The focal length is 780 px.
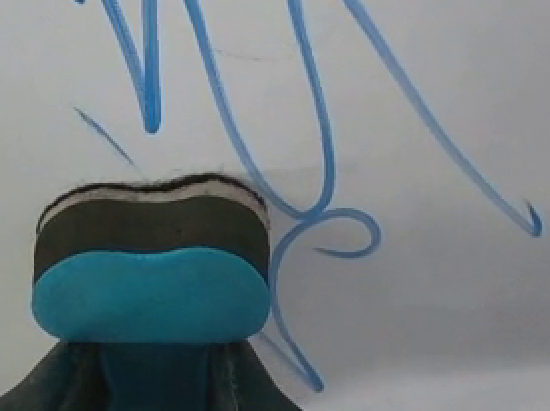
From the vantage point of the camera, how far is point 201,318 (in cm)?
12.3

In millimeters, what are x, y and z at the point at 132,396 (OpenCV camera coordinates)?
(-25, 33, 133)

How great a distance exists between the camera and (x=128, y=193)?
0.123 meters

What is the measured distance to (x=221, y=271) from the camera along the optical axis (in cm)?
12.0

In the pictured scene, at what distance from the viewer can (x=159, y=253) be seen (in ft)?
0.384

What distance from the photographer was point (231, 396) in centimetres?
10.5

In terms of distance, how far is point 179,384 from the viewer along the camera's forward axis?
0.437ft

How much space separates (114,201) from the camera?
121 mm

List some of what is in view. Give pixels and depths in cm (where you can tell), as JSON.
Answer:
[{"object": "small eraser", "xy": [151, 290], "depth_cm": 12.0}, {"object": "blue marker scribbles", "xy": [203, 30]}]

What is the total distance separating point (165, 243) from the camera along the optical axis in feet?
0.387
